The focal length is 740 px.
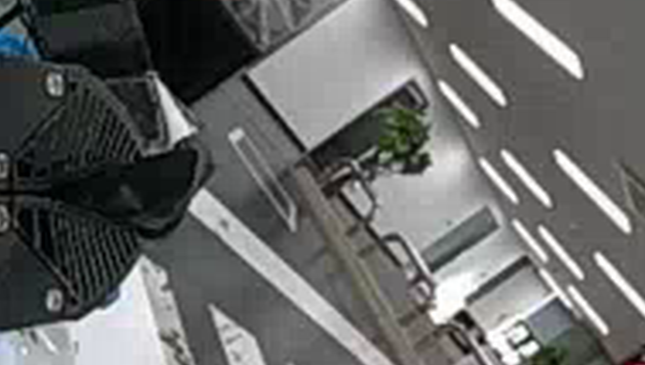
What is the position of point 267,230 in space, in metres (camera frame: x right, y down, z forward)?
(-0.416, 0.375, 5.861)

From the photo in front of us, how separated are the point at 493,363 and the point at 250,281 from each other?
410.8 cm

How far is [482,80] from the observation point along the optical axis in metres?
7.934

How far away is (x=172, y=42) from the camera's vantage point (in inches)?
78.35

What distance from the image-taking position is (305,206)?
303.13 inches

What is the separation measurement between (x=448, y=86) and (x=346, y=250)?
1.986m

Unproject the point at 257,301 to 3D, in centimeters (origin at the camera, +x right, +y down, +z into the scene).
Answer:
(-35.9, 67.7, 423.4)

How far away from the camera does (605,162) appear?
620.6 centimetres

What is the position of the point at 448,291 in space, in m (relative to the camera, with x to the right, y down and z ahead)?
(1.338, 1.151, 7.734)

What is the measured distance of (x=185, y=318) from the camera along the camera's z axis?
312.6cm

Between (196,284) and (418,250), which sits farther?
(418,250)

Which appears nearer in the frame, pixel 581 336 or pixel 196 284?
pixel 196 284

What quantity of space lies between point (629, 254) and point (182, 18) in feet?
20.403

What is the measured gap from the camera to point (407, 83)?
752.7 cm

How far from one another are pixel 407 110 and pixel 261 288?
3.608 metres

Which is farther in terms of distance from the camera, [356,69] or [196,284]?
[356,69]

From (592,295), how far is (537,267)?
64.1 centimetres

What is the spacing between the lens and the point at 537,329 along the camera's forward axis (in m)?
7.639

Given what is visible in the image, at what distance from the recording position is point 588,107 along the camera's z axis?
18.754ft

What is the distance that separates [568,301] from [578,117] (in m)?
2.420

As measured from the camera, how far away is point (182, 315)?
3.120 metres
